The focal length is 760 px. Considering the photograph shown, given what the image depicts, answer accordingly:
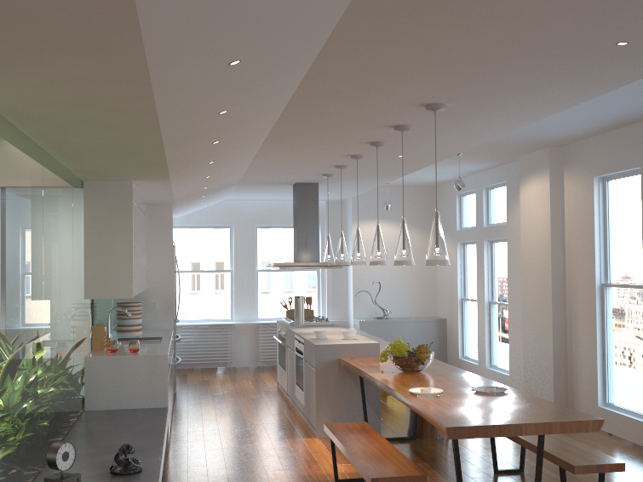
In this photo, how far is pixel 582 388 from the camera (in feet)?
23.9

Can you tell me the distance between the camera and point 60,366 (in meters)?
5.09

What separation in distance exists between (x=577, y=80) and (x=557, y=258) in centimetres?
383

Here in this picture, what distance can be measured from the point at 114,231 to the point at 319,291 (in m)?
5.85

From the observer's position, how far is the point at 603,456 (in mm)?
4524

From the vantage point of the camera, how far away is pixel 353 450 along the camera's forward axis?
4704 millimetres

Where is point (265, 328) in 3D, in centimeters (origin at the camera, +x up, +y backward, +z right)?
(-132, -1144, -85)

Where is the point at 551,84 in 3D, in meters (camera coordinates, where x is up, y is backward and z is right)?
(0.86, -4.17, 1.26)

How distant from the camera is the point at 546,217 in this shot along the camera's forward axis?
7.72 meters

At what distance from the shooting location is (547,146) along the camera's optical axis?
24.9 feet

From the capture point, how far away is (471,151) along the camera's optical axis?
787 centimetres

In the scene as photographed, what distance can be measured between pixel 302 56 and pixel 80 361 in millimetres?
3658

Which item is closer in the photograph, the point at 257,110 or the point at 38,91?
the point at 38,91

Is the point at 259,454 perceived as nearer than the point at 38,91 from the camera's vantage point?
No

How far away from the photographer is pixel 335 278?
11.7 metres

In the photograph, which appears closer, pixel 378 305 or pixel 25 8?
pixel 25 8

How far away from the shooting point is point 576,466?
4.32 meters

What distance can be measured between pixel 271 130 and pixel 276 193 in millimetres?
4926

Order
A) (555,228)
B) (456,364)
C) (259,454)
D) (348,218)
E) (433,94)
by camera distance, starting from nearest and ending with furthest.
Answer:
1. (433,94)
2. (259,454)
3. (555,228)
4. (456,364)
5. (348,218)

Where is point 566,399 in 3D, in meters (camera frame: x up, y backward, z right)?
(-1.59, -7.57, 2.45)

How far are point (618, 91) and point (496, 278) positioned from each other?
183 inches

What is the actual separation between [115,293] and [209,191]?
2.70 metres

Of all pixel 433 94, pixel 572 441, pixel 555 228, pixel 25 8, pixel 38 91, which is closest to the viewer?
pixel 25 8
